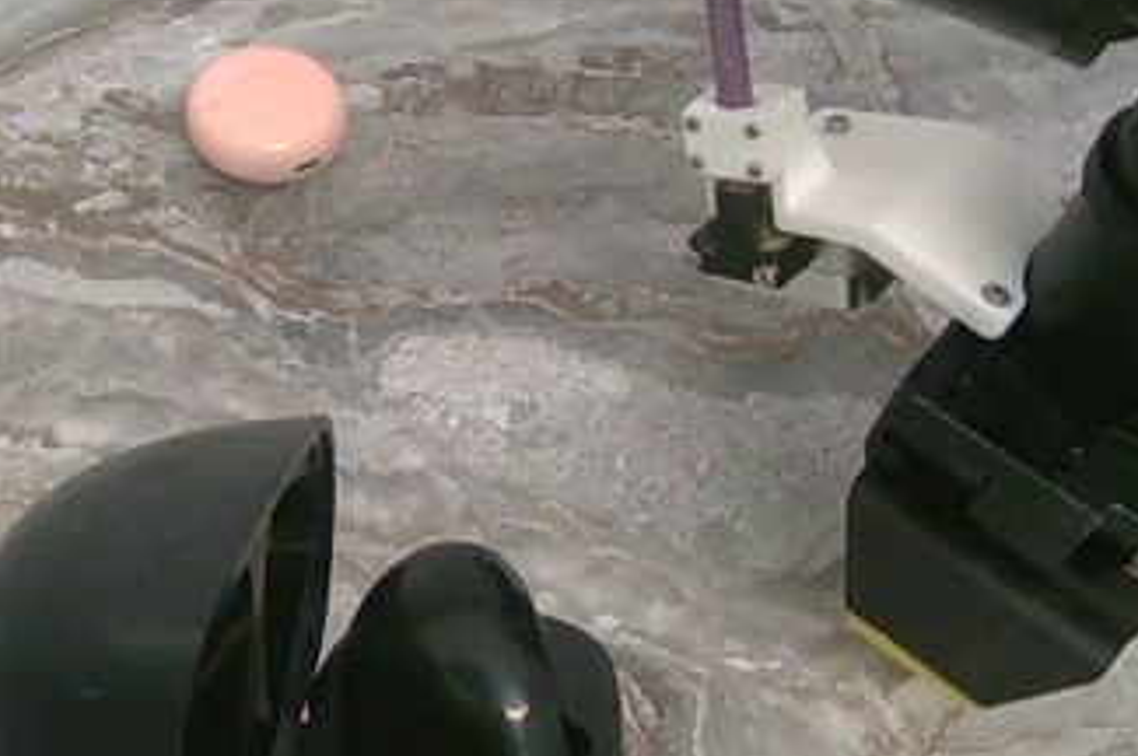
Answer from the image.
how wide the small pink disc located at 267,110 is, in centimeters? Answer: approx. 4.7 cm
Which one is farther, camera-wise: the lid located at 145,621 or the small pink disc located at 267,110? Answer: the small pink disc
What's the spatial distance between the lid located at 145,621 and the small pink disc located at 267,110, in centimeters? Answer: approx. 35.9 cm
